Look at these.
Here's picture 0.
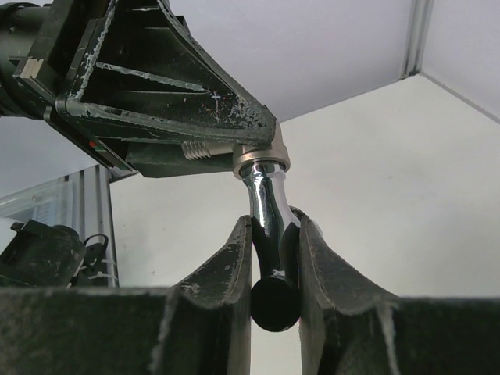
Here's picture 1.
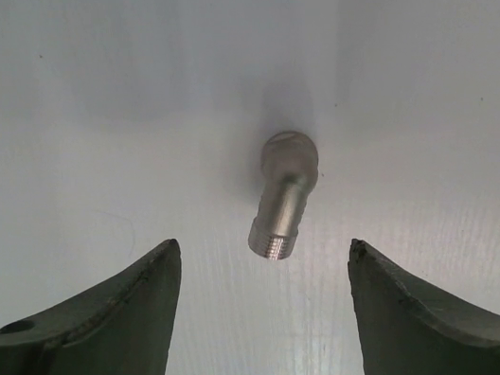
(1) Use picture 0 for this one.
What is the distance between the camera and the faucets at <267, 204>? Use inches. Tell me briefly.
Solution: Estimated at 5.1 inches.
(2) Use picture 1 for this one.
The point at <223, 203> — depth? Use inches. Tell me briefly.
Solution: Depth: 7.8 inches.
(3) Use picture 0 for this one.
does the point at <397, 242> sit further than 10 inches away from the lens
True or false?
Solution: true
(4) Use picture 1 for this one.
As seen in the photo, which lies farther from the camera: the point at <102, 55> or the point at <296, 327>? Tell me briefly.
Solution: The point at <296, 327> is farther.
